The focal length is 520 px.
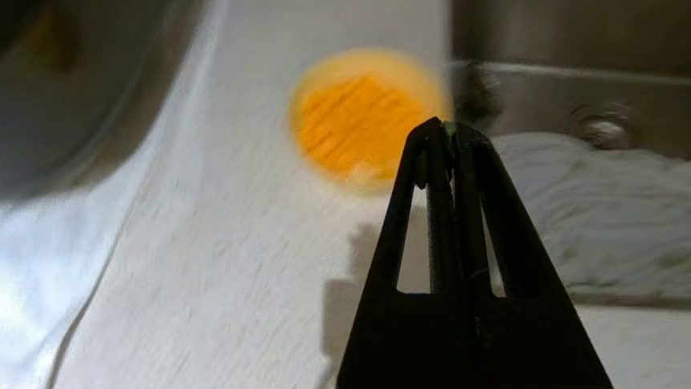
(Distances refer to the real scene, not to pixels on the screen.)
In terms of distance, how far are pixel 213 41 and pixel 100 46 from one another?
15.5cm

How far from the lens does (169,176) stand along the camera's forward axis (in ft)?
1.482

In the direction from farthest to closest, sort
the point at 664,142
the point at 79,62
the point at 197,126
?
1. the point at 664,142
2. the point at 197,126
3. the point at 79,62

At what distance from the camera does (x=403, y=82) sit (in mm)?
406

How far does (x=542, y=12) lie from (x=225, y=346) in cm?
51.7

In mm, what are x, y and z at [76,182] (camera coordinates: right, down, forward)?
(-219, -10, 449)

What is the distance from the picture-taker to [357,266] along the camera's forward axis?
0.408m

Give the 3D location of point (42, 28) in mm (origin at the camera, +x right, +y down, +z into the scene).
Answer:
(-164, -91, 294)

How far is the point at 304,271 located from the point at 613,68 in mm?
537

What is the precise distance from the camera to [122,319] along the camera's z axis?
15.97 inches

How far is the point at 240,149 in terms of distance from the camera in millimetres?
458

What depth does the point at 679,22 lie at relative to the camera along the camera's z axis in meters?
0.600

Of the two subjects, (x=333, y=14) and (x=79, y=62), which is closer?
(x=79, y=62)

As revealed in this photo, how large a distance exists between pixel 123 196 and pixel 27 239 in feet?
0.244

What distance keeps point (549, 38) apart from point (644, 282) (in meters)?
0.325

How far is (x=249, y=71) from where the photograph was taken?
487mm

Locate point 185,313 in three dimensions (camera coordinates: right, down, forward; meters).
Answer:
(-0.117, 0.087, 0.404)

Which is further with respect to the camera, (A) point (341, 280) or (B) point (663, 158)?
(B) point (663, 158)

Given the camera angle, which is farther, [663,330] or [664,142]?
[664,142]

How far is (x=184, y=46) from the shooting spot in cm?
50.0

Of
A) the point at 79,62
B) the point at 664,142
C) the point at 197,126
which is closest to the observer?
the point at 79,62

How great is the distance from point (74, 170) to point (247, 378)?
0.621 feet

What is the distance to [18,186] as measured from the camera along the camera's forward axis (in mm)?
357
